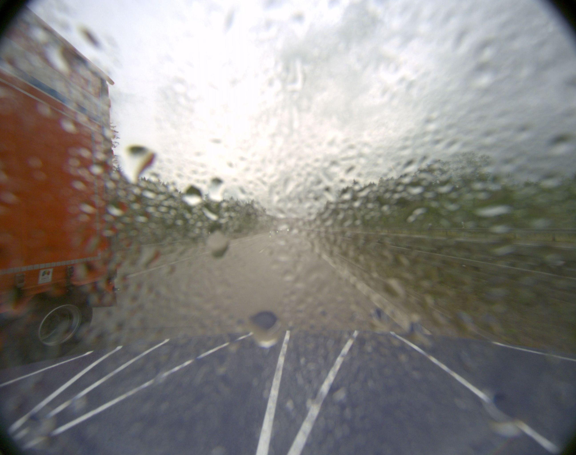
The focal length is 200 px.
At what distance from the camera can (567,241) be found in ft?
42.3

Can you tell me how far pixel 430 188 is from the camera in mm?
79033

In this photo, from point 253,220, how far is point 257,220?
12829 mm

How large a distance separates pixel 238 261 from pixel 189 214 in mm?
16704

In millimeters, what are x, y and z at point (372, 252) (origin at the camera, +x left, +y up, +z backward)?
(-3376, -910, -8228)

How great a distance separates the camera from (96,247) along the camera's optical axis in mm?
3007

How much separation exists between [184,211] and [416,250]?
23885 millimetres

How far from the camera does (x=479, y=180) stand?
68.2 meters

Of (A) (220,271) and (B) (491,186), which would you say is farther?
(B) (491,186)

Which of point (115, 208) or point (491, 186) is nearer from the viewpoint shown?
point (115, 208)

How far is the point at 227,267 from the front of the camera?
28.6 feet

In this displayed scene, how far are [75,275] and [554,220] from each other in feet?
126

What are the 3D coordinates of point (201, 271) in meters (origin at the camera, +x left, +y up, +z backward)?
(3.47, -1.63, -8.01)

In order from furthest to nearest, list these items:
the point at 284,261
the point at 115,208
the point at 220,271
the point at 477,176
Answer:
1. the point at 477,176
2. the point at 284,261
3. the point at 220,271
4. the point at 115,208

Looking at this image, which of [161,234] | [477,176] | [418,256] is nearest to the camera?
[418,256]

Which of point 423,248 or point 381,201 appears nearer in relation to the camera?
point 423,248

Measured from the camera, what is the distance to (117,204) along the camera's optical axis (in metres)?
3.19

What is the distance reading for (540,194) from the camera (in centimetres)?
3341

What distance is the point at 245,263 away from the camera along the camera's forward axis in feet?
30.9

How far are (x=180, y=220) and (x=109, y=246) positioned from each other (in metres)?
21.4

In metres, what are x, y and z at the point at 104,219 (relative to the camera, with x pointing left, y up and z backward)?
(2.81, 0.16, -3.07)

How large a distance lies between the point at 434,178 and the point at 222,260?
291 ft

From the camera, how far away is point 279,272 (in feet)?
23.6
